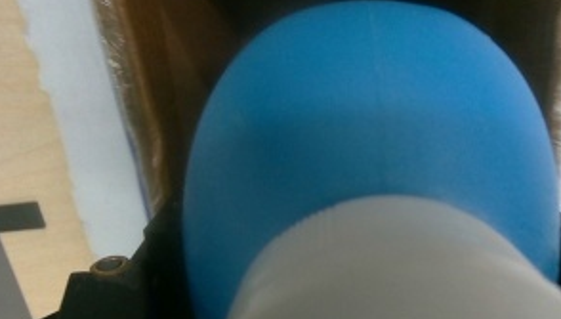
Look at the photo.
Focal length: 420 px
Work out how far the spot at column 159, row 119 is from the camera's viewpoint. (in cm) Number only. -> 10.3
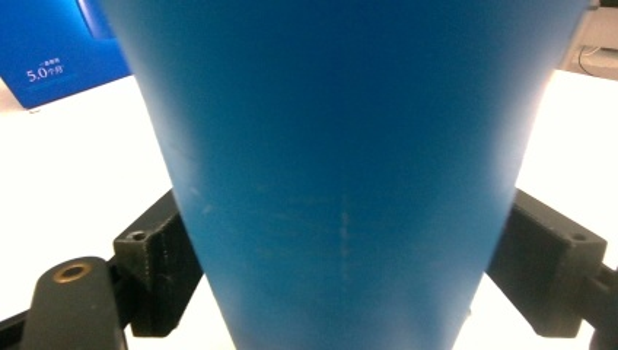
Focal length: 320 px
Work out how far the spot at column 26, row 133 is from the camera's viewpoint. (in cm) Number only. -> 29.8
